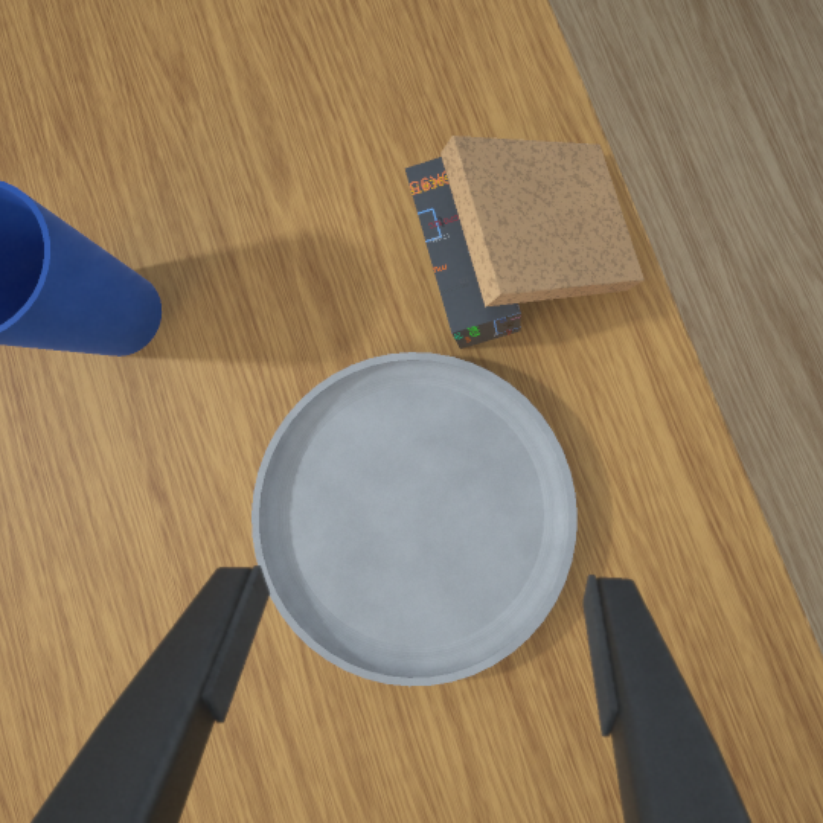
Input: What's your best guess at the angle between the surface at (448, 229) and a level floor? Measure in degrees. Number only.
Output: 0
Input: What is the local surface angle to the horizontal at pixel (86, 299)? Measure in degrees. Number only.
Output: 83
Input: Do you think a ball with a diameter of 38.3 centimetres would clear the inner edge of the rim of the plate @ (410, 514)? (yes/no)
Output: no
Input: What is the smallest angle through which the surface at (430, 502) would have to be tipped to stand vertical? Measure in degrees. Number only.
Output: 90
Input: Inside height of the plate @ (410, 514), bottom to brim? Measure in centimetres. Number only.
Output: 1.1
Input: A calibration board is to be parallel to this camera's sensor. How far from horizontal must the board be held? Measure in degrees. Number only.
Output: 12
